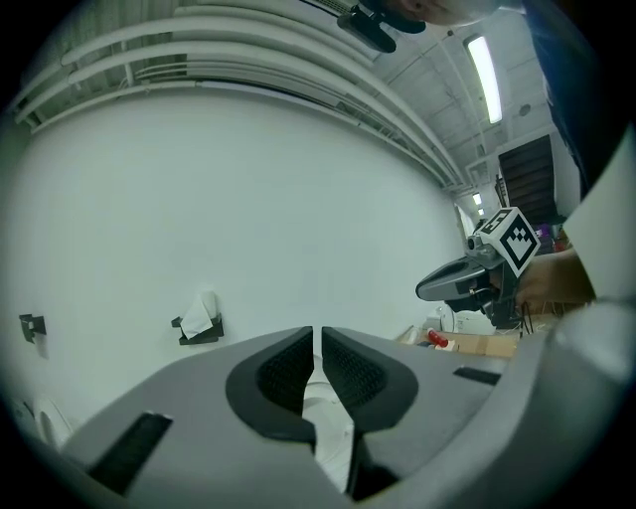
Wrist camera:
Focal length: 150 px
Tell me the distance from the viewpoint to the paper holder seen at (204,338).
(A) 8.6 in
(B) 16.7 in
(B) 16.7 in
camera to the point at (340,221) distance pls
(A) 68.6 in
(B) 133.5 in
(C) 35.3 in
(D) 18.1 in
(C) 35.3 in
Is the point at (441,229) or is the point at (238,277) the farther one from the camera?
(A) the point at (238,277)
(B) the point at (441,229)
(B) the point at (441,229)
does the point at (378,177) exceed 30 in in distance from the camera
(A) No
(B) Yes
(B) Yes
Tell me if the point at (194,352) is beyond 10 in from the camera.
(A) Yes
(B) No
(A) Yes
